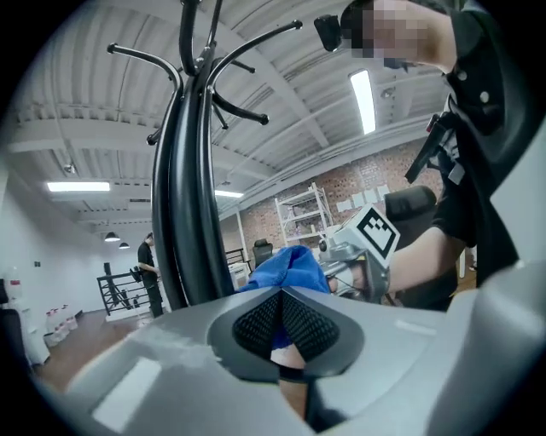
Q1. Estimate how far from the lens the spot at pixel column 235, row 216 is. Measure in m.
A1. Estimated at 4.86 m.

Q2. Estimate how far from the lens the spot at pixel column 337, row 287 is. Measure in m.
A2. Estimated at 0.13 m.

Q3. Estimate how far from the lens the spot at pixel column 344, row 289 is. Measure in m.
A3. Estimated at 0.13 m.

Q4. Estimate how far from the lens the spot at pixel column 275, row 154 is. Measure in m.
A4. Estimated at 2.79 m.

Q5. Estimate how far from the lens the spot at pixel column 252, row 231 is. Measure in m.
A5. Estimated at 4.42 m.

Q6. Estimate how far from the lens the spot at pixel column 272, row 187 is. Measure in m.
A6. Estimated at 3.79 m.

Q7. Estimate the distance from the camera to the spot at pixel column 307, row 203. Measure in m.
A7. Somewhere near 3.20 m.

